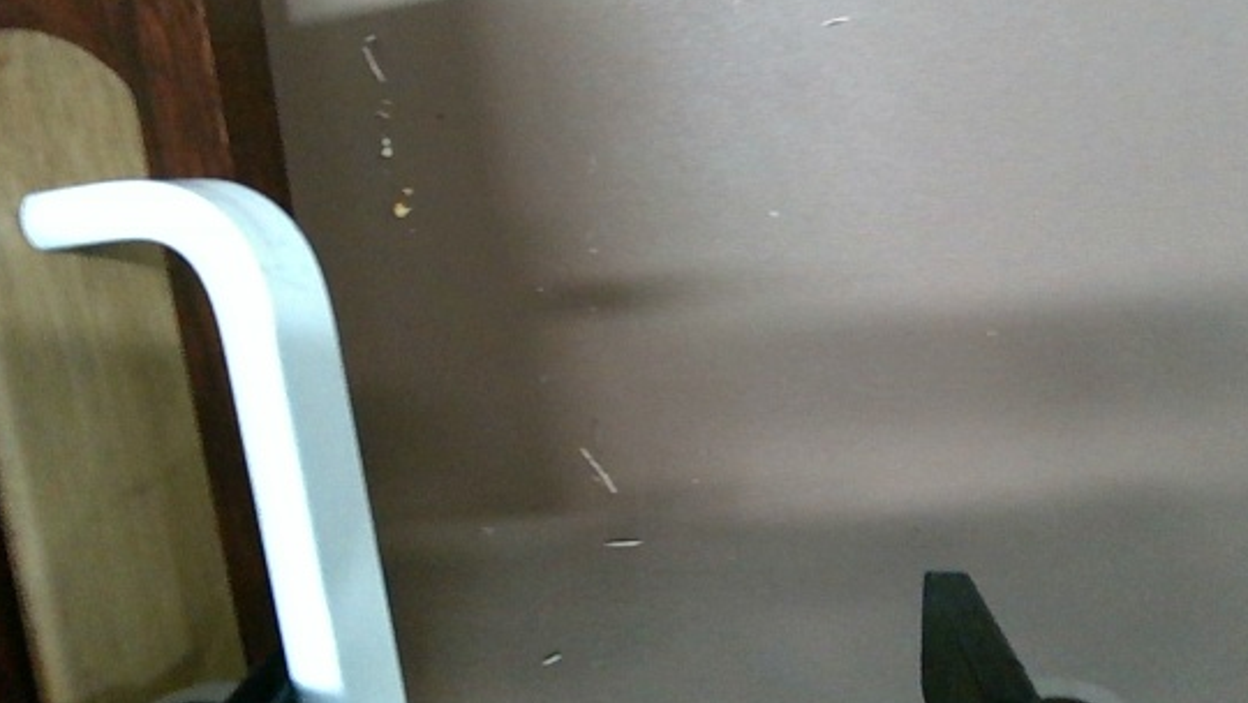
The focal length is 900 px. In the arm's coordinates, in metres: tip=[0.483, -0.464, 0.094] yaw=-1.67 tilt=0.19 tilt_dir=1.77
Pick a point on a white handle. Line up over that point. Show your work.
White handle: at (273, 454)
Going straight down, the gripper lands at: (744, 415)
Offset right in the picture ≈ -0.037 m
Offset up in the picture ≈ 0.045 m, after correcting for the viewing angle (in raw pixels, the point is below the landing spot)
Picture right, in the arm's axes = (cos(yaw), sin(yaw)) = (cos(-1.67), sin(-1.67)) = (-0.099, -0.995)
Picture up, in the arm's axes = (-sin(yaw), cos(yaw)) = (0.995, -0.099)
Move = offset right * picture right + offset up * picture up = -0.037 * (-0.099, -0.995) + 0.045 * (0.995, -0.099) = (0.048, 0.032) m
Goal = tip + move = (0.483, -0.464) + (0.048, 0.032) = (0.531, -0.432) m
Distance to move = sqrt(0.048^2 + 0.032^2) = 0.058 m
Already lined up (within 0.02 m)? 0.058 >= 0.02, so no
